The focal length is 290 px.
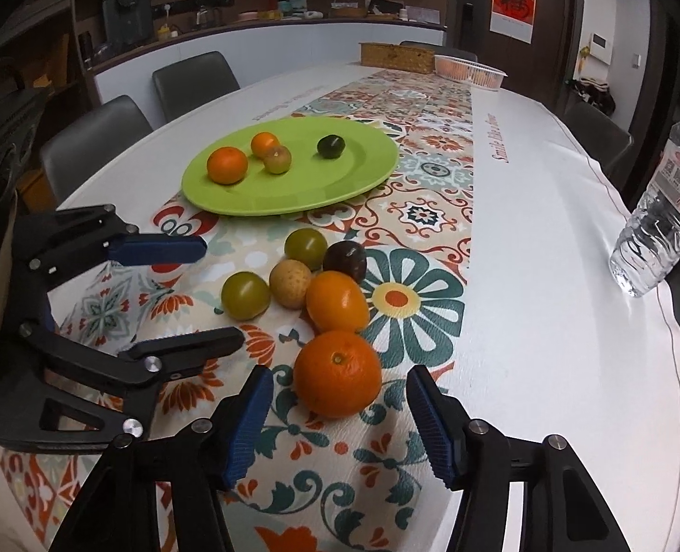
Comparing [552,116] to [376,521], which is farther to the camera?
[552,116]

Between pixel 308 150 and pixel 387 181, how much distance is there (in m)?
0.10

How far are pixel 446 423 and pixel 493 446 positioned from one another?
0.058ft

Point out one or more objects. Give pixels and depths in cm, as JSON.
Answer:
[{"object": "oval orange fruit", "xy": [336, 300], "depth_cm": 13.9}]

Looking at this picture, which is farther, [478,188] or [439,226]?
[478,188]

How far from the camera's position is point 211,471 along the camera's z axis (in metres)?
0.06

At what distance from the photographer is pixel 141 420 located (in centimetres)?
7.2

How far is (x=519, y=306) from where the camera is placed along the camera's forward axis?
166mm

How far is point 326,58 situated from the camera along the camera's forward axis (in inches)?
62.38

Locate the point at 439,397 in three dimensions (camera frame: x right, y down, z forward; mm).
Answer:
(35, 42, 90)

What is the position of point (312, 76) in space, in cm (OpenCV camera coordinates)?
(-7.5, -56.3, 66.6)

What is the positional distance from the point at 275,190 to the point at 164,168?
205mm

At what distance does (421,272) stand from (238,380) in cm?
13.0

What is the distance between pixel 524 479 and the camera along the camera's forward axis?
0.185 feet

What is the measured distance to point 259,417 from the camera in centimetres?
9.4

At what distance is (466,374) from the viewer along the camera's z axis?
0.14 metres

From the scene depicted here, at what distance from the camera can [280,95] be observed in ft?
1.70
